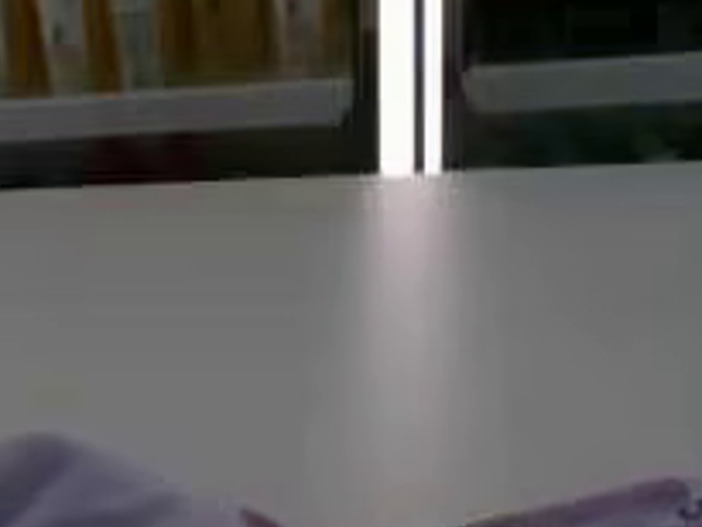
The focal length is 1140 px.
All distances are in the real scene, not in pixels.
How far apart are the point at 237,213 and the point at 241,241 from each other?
0.108 feet

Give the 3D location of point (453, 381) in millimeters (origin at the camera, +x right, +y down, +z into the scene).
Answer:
(29, 36, 351)

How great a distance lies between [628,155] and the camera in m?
1.251

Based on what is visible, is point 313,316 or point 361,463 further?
point 313,316

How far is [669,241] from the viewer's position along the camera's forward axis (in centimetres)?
44.4

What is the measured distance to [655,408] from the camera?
335 mm

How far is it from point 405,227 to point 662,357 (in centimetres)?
13.5

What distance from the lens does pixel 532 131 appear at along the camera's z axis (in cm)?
124.7

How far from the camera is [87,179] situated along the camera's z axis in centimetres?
126.5

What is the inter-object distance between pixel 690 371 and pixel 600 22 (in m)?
0.745

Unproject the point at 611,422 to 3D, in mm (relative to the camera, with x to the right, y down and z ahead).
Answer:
(68, 44, 329)

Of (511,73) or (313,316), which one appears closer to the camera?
(313,316)

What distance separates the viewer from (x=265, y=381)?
35.3cm

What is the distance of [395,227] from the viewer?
1.545 ft

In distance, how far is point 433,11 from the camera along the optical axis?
0.927 m

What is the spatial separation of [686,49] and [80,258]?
73.8 centimetres

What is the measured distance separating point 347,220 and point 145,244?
0.272 ft

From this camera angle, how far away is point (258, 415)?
0.332 meters

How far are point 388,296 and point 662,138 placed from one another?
91.5 centimetres

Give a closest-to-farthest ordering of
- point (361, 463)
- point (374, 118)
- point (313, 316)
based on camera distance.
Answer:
point (361, 463)
point (313, 316)
point (374, 118)

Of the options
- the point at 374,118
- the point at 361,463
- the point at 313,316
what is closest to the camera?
the point at 361,463

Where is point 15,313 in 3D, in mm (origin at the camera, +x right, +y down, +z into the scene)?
(-122, 18, 402)

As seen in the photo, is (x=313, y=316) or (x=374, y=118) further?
(x=374, y=118)
